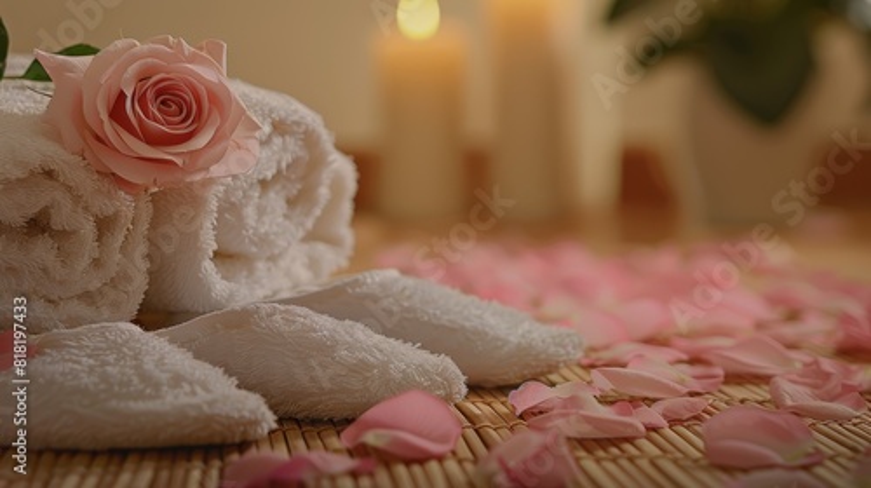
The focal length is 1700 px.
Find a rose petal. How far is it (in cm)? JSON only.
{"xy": [406, 427], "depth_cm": 61.6}
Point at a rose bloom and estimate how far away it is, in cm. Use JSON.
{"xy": [152, 112], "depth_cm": 65.6}
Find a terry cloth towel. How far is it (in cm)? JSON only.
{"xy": [312, 359], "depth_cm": 64.6}
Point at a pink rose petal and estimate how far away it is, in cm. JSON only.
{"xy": [587, 424], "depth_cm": 63.7}
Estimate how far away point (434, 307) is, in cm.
71.5
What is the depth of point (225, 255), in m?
0.736
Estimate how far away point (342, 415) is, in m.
0.650
